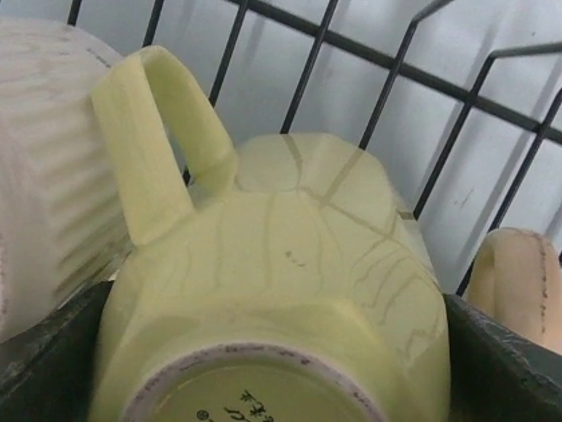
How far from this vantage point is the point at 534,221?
0.706 ft

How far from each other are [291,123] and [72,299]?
0.112 meters

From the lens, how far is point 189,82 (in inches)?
5.90

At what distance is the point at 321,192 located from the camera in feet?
0.408

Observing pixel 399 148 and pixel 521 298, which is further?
pixel 399 148

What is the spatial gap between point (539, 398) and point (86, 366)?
86mm

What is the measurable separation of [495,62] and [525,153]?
3.5cm

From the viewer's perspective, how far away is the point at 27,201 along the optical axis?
0.115m

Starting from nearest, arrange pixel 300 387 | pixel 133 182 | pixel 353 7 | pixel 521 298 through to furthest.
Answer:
pixel 300 387 < pixel 133 182 < pixel 521 298 < pixel 353 7

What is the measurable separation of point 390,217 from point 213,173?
44mm

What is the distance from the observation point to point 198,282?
10.0cm

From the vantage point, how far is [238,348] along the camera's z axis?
90 mm

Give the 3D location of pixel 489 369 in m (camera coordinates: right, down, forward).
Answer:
(0.042, 0.032, 0.114)

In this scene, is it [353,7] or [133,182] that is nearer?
[133,182]

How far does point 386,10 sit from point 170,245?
0.433 feet

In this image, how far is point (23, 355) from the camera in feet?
0.320

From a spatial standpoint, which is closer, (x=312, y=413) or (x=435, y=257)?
(x=312, y=413)

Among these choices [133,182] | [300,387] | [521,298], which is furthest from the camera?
[521,298]

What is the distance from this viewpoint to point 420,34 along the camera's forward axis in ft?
0.665

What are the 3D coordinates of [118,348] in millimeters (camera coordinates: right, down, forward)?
(-28, 24, 99)

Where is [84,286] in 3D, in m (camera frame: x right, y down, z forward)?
(-0.048, 0.019, 0.142)

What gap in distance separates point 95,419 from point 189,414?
18 millimetres

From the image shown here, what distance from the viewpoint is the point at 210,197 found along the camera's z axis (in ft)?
0.404
